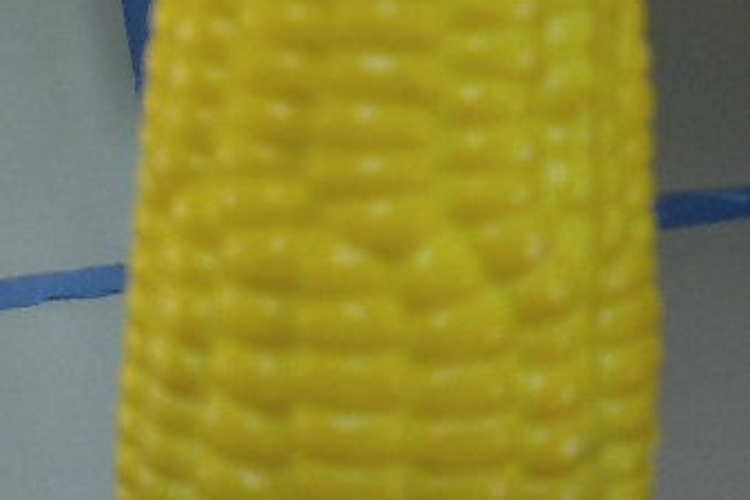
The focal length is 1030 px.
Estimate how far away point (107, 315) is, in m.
0.374
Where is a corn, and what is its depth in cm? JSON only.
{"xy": [388, 408], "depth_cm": 8.6}
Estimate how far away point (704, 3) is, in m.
0.353
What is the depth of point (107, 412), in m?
0.380
